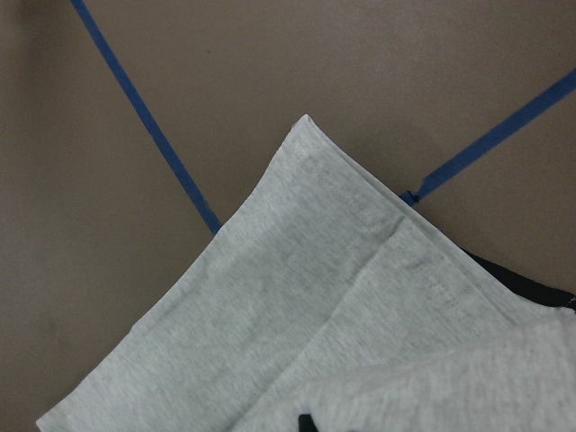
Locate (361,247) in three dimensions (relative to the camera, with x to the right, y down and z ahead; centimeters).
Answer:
(4.6, 2.1, 26.5)

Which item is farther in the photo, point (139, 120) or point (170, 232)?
point (139, 120)

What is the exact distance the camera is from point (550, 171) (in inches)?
9.53

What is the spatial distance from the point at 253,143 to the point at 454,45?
15.0 centimetres

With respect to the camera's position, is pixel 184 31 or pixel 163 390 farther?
pixel 184 31

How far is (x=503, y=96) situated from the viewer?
0.833 feet

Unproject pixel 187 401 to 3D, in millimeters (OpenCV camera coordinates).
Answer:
(-72, 133, 295)

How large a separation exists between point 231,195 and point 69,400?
0.21 meters

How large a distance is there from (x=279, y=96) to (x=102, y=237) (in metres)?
0.18

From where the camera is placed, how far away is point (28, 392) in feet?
1.14

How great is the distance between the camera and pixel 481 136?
25.6 centimetres

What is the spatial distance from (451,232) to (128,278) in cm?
24.2

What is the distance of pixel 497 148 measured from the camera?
0.827ft

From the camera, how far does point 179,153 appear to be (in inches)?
12.86

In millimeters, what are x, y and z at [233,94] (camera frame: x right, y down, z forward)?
(-42, -91, 317)

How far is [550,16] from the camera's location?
250 millimetres

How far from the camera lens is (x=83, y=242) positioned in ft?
1.14

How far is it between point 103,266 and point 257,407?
16.7 cm

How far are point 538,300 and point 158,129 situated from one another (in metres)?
0.29

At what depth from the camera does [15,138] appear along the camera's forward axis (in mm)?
386

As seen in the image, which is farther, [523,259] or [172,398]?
[172,398]

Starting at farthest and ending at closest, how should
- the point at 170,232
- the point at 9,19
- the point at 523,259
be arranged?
1. the point at 9,19
2. the point at 170,232
3. the point at 523,259

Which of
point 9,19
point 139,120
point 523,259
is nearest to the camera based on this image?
point 523,259
